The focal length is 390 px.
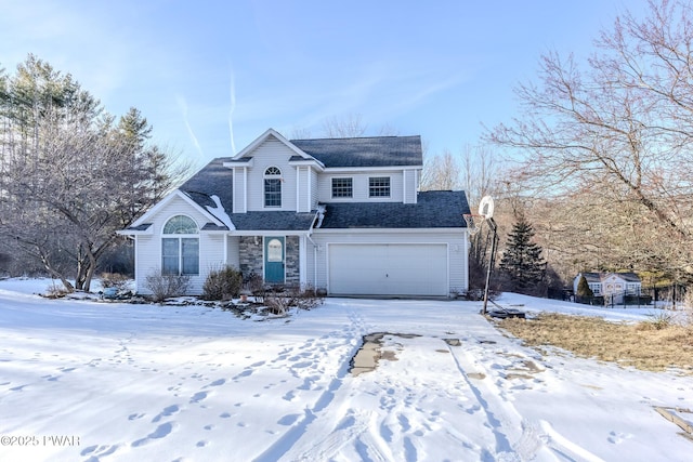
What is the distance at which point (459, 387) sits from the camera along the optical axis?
4648mm

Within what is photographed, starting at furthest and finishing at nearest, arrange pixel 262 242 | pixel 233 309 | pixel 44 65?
pixel 44 65
pixel 262 242
pixel 233 309

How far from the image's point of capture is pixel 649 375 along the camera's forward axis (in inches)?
206

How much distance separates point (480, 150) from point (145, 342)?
86.2ft

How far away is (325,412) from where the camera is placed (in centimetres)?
382

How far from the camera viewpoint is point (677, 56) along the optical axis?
23.6ft

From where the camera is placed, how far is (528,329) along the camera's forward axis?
8.56 metres

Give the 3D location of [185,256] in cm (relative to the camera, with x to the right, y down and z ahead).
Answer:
(-599, 97, 1437)

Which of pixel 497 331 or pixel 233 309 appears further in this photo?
pixel 233 309

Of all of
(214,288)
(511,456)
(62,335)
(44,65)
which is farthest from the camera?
(44,65)

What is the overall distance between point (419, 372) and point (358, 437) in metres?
2.12

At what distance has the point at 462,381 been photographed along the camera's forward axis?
4895 mm

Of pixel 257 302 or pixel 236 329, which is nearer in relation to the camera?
pixel 236 329

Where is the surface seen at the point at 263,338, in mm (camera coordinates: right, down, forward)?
(-1564, 2024, 7277)

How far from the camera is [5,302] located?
10.9 meters

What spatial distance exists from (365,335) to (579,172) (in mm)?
5982

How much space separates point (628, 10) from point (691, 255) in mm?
4950

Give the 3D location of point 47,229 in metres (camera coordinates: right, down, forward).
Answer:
(-10.63, -0.04, 13.69)

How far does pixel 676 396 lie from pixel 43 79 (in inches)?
1350

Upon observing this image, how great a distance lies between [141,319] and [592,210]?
10837 mm

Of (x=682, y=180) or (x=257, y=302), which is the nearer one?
(x=682, y=180)

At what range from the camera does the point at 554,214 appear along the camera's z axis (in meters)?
9.15

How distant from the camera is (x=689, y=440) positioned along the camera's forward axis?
3.33 meters
